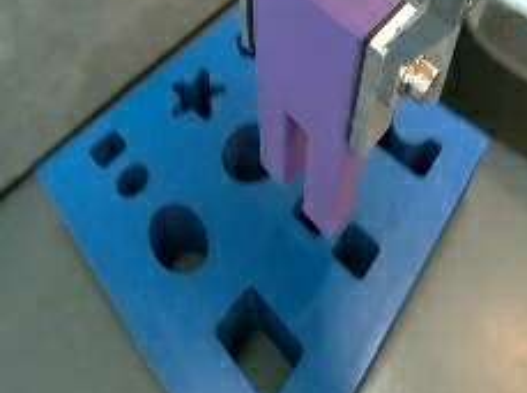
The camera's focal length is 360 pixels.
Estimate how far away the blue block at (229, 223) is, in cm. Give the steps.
Actual size ≈ 24.2 cm
Opposite edges: (72, 140), (397, 313)
Size in the image = sqrt((397 - 72)^2 + (313 - 140)^2) = 368 px
Distance = focal length * actual size / size in the image = 360 * 24.2 / 368 = 23.7 cm
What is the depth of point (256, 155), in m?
0.291
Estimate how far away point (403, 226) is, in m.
0.224
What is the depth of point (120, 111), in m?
0.281
